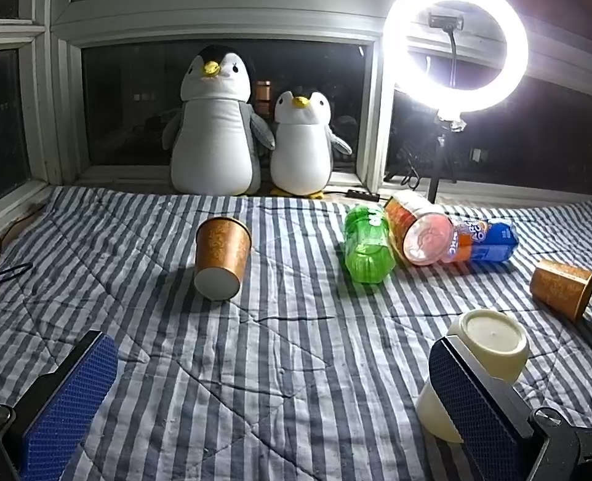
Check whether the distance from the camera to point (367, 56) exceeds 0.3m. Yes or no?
Yes.

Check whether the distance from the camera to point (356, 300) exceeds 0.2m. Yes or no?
Yes.

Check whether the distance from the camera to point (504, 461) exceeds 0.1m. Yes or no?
No.

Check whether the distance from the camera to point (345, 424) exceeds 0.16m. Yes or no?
Yes.

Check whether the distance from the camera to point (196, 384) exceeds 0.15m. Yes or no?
Yes.

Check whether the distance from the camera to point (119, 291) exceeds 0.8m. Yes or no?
No.

